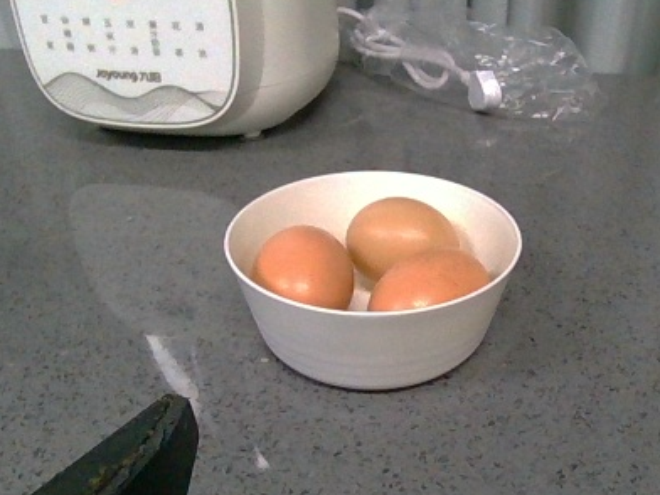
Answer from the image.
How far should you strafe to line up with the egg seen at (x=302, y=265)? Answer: 48 mm to the left
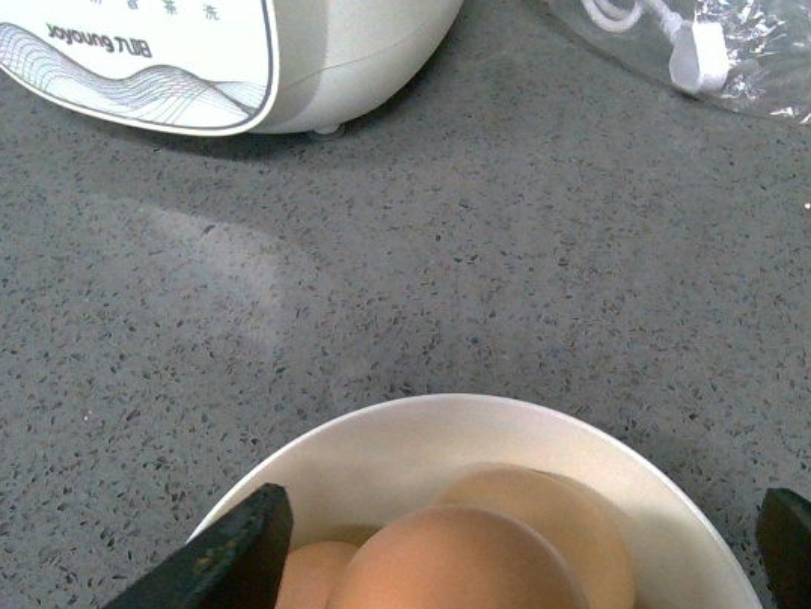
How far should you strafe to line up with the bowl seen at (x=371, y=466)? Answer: 30 mm to the left
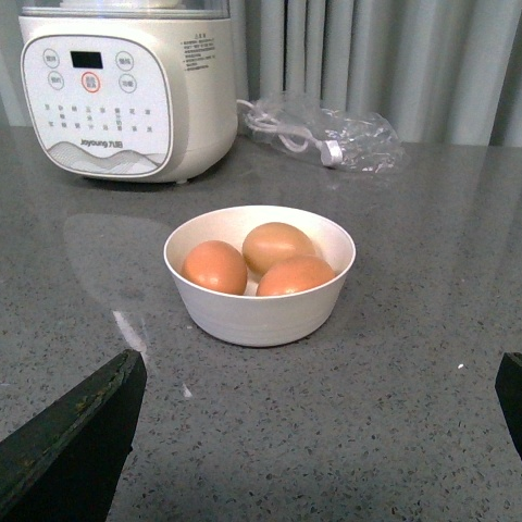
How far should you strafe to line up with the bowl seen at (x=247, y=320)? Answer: 25 mm to the left
